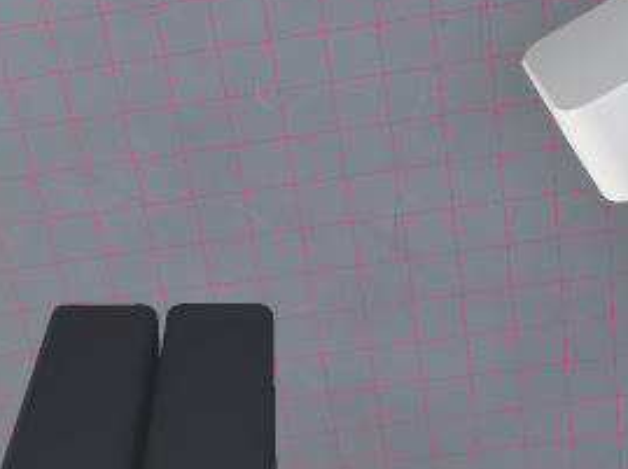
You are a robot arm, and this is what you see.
the spot at pixel x=398, y=351 depth from viewpoint (centimeters): 30.7
the spot at pixel x=89, y=57 observed depth (centimeters): 26.2
depth at the spot at pixel x=423, y=1 (centimeters): 25.9
estimated depth of the spot at pixel x=398, y=232 (centimeters): 28.9
true distance the spot at pixel x=398, y=232 to the spot at pixel x=89, y=57 (centimeters): 9.2
